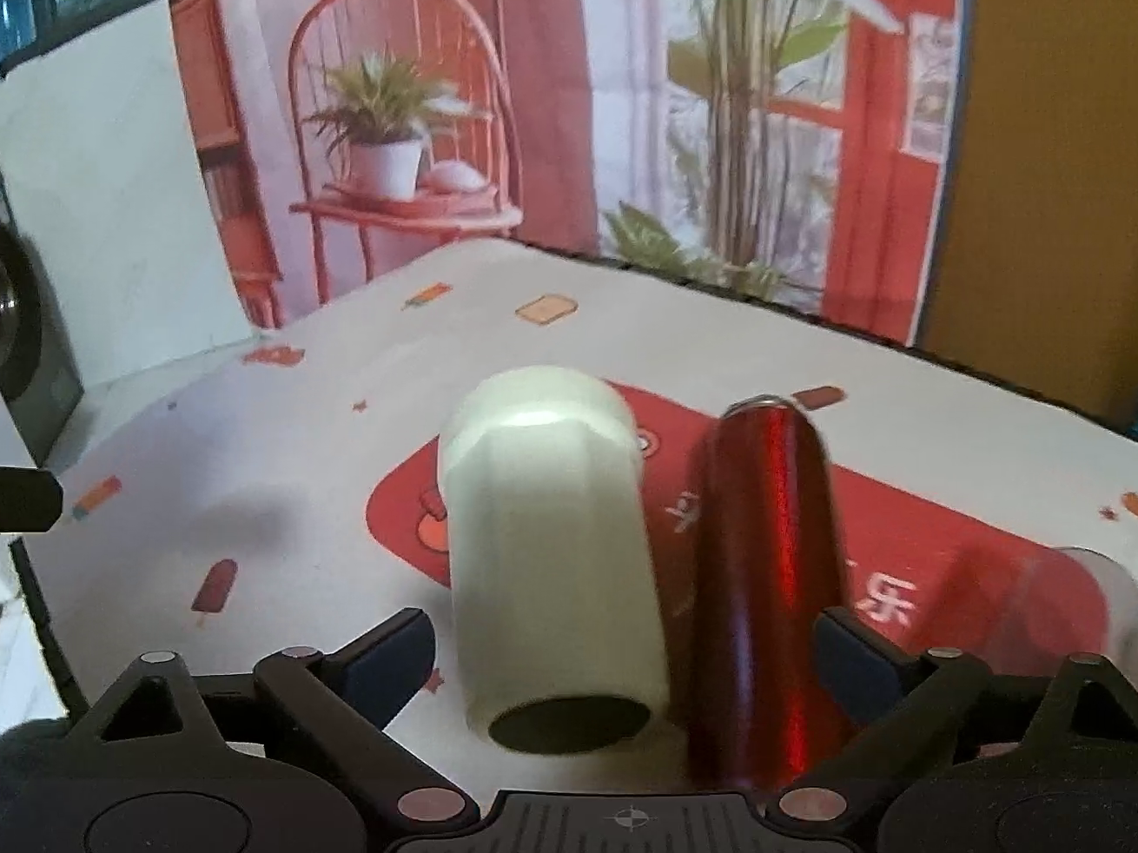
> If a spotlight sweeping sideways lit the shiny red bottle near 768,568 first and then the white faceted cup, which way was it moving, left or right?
left
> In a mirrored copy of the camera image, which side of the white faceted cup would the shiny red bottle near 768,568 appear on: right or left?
left
